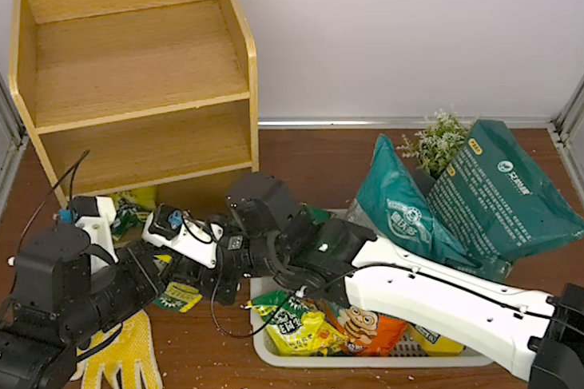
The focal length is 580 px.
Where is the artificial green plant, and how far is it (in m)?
(435, 146), 0.964 m
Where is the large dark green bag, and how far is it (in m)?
(495, 202), 0.775 m
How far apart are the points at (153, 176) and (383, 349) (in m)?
0.443
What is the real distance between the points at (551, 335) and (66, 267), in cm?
43.6
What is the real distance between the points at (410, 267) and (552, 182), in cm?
31.2
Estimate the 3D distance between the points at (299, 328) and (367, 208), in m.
0.200
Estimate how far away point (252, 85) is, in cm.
82.2
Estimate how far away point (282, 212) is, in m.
0.606
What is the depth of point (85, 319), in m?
0.584
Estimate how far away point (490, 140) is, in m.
0.827
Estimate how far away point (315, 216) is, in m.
0.918
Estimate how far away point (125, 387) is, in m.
0.869
